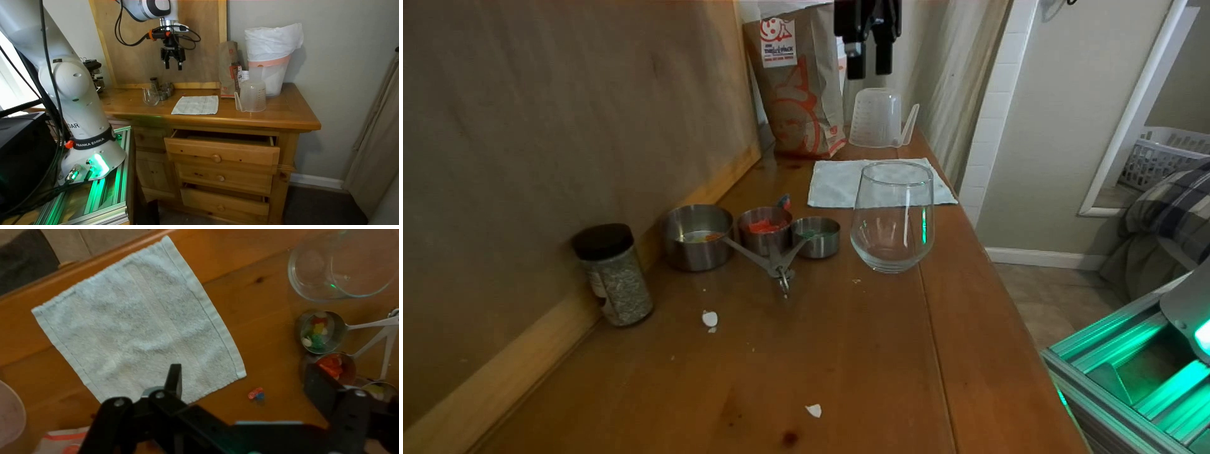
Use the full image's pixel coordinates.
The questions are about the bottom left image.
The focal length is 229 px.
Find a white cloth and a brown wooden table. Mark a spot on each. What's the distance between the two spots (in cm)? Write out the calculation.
White cloth: pixel (134, 322), depth ≈ 33.3 cm
Brown wooden table: pixel (249, 307), depth ≈ 33.4 cm
Offset in the image plane ≈ 17.0 cm
Depth offset = 33.4 − 33.3 = 0.1 cm
Distance = √(offset in the image plane² + depth offset²) = √(17.0² + 0.1²) = 17.0 cm
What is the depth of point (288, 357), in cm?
35.4
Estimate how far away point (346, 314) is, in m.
0.338
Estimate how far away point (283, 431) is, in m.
0.092
